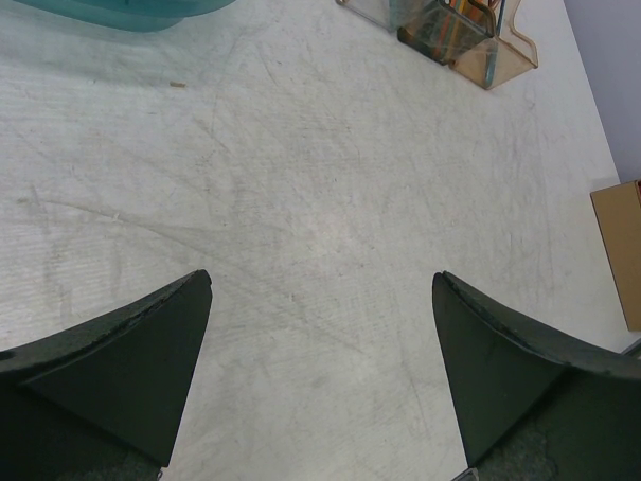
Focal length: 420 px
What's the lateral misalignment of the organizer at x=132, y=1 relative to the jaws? Estimate: 9.8 centimetres to the left.
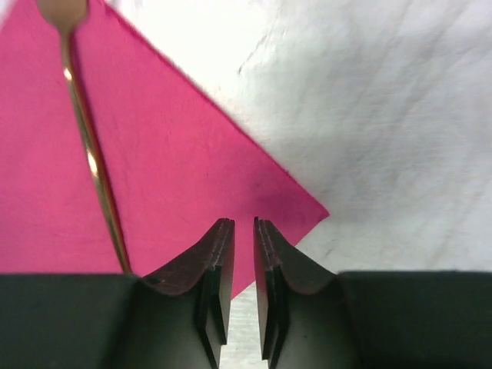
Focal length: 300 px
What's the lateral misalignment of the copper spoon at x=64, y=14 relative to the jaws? Estimate: 8.8 centimetres to the left.
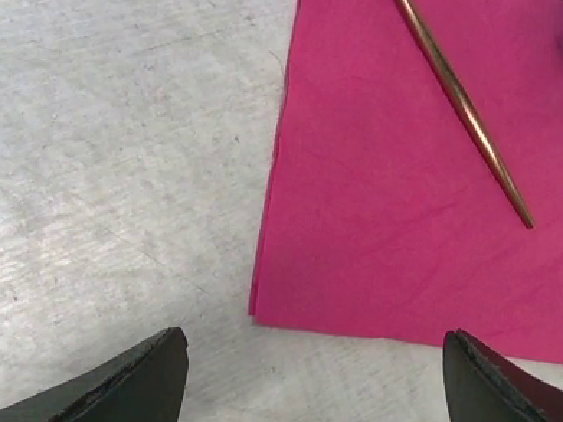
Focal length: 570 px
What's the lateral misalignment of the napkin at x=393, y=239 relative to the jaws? Estimate: 3.1 centimetres to the right.
